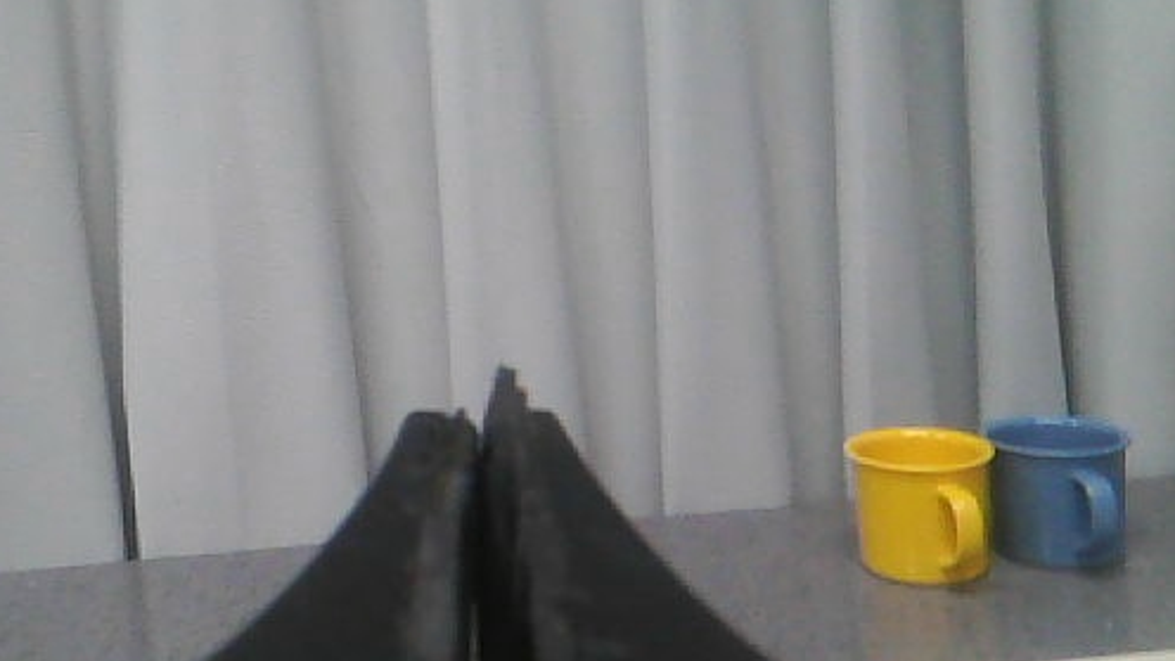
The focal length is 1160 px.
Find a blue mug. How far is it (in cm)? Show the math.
Location: (1060, 465)
Opposite edges: (1056, 418), (1056, 567)
Span in the image = 567 - 418 = 149 px
Physical span ≈ 8.6 cm
Depth = focal length · physical span / span in the image = 1160 · 8.6 / 149 = 67.0 cm
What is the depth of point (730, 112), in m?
0.74
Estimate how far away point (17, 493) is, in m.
0.76
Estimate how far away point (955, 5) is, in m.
0.76
